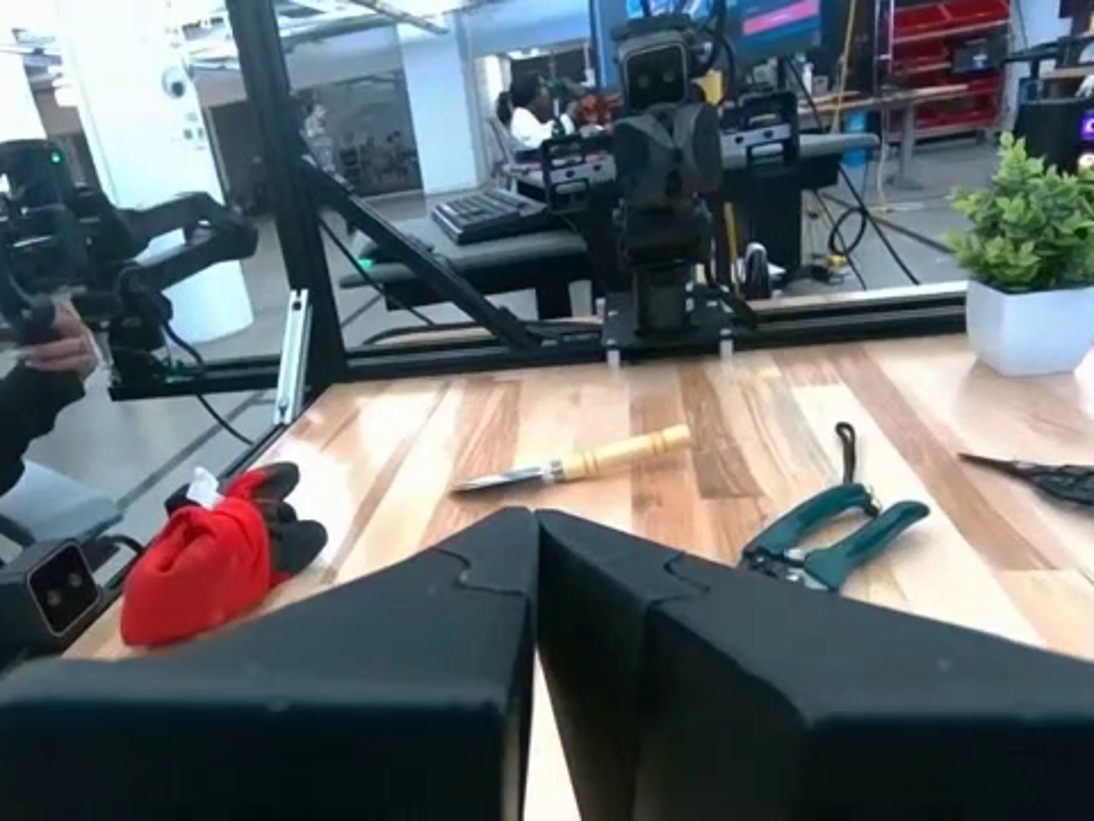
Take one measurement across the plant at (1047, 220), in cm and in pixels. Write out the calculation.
Physical size ≈ 8.6 cm
Opposite edges: (1042, 289), (1052, 166)
Apparent size = √((1052 - 1042)² + (289 - 166)²) = 123 px
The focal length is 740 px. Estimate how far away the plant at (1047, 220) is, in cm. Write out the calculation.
Depth = focal length × physical size / apparent size = 740 × 8.6 / 123 = 51.7 cm
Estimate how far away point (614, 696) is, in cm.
7.1
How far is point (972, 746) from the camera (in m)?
0.039
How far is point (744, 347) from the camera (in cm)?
71.7
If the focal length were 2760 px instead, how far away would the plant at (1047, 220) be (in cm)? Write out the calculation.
Depth = focal length × physical size / apparent size = 2760 × 8.6 / 123 = 193.0 cm
